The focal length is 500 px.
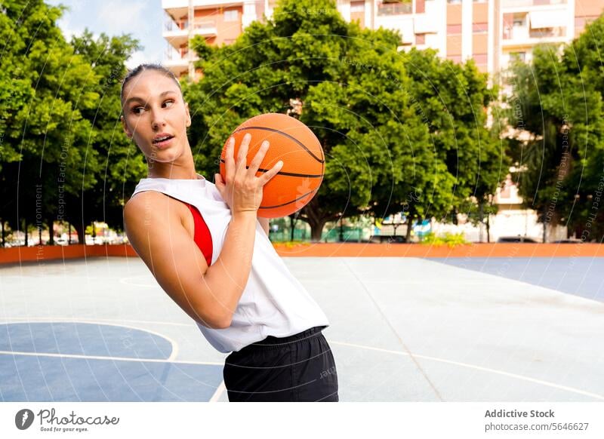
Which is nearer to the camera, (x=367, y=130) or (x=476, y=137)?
(x=367, y=130)

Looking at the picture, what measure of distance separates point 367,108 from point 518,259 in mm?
10074

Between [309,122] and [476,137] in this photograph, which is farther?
[476,137]

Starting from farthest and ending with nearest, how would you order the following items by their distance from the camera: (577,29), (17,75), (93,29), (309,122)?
(577,29), (309,122), (17,75), (93,29)

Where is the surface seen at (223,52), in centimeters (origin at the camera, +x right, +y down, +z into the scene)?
(-187, -397, 1193)

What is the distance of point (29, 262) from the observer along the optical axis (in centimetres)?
1617

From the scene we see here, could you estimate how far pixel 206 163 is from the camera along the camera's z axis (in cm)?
1047

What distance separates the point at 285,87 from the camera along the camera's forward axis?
8.20 m

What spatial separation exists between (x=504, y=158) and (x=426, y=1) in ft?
47.2

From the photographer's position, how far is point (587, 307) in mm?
7281

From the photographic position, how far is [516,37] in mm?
11664

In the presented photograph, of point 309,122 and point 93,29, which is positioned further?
point 309,122

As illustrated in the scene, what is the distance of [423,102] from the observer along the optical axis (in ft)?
61.6

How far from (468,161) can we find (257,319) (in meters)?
19.6

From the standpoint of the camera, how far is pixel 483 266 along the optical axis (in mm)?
14453

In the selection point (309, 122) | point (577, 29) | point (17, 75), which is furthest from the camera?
point (577, 29)

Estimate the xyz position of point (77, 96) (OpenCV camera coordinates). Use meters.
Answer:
(-4.51, -2.48, 10.09)

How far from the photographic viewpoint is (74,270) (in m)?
14.1

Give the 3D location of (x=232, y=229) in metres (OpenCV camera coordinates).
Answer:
(-0.19, 0.03, 1.34)

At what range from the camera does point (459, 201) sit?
20578 millimetres

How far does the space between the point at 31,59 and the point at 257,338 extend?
910 centimetres

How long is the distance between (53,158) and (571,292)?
10.0 metres

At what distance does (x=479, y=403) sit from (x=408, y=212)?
16037mm
